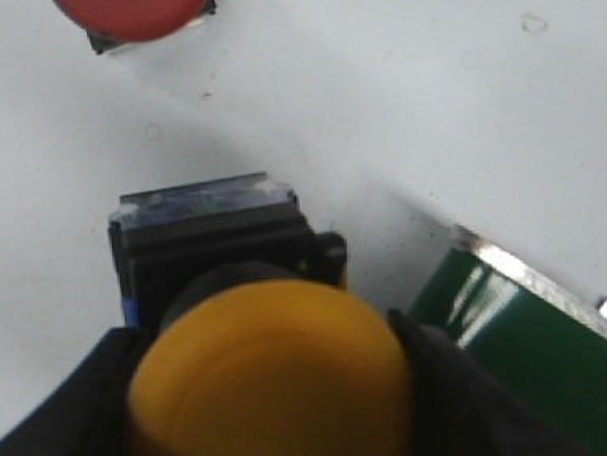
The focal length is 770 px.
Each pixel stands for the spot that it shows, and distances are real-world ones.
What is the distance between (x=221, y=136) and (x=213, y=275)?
0.397 feet

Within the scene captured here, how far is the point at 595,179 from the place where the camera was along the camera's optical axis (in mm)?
272

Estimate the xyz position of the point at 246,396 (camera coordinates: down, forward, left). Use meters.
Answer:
(0.021, 0.099, 0.007)

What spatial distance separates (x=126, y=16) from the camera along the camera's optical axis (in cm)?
16.3

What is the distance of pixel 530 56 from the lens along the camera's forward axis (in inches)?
10.27

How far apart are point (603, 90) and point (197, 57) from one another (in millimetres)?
137

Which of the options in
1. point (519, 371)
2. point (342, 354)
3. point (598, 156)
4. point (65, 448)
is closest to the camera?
point (65, 448)

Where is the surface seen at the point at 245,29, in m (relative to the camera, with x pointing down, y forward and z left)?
(-0.063, 0.243, 0.018)

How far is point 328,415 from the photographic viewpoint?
101mm

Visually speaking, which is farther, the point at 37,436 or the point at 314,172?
the point at 314,172

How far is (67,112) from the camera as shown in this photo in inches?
9.35

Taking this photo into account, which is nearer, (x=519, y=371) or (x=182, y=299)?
(x=182, y=299)

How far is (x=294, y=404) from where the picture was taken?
0.100 metres

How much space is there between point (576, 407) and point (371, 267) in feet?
0.268

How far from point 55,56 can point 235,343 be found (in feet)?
0.543

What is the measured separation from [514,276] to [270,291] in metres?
0.108

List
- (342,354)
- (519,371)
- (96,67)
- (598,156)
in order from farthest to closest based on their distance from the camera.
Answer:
(598,156), (96,67), (519,371), (342,354)

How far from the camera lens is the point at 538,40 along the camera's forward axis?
26.0 cm

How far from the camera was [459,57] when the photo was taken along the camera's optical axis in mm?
257

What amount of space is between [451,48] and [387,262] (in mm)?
74

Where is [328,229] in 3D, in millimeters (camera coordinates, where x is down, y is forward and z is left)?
(0, 258, -8)

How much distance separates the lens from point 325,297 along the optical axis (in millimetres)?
104

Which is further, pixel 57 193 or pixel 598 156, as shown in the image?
pixel 598 156
